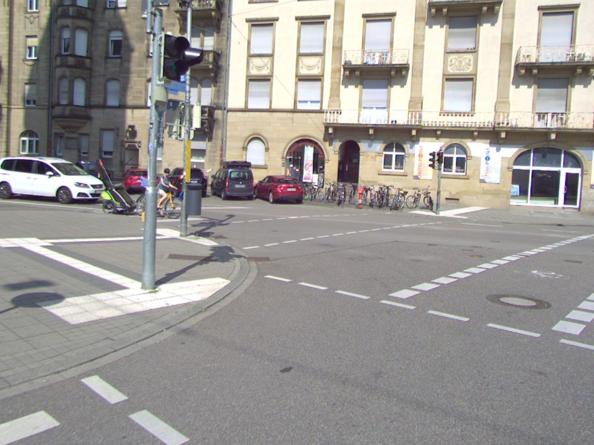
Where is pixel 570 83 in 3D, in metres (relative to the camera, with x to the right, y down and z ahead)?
(15.54, -7.60, 27.33)

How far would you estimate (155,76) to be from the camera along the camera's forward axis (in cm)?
582

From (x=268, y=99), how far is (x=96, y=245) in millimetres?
24298

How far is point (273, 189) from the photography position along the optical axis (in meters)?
25.4

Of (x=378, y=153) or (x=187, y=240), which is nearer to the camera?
(x=187, y=240)

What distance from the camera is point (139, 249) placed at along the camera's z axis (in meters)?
9.05

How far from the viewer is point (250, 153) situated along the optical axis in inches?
1274

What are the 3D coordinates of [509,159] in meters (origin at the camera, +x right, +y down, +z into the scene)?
(12.38, -3.58, 28.27)

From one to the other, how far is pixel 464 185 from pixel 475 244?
17.8 m

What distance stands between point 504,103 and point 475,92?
1.71 m

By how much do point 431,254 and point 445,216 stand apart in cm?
1243

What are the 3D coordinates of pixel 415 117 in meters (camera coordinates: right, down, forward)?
(7.05, -6.07, 28.44)

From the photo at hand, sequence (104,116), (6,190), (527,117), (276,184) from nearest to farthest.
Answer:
(6,190) < (276,184) < (527,117) < (104,116)

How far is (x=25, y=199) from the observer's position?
19.0 meters

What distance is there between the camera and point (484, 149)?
29.3 m

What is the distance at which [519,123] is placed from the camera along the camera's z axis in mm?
27750

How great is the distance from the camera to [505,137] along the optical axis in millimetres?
27813

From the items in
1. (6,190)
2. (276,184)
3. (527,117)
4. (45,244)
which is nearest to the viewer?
(45,244)

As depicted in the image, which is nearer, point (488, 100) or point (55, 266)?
point (55, 266)

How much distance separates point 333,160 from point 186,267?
944 inches

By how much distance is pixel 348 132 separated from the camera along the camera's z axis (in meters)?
30.4

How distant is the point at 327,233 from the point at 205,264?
569cm

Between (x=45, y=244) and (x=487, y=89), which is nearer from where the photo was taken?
(x=45, y=244)
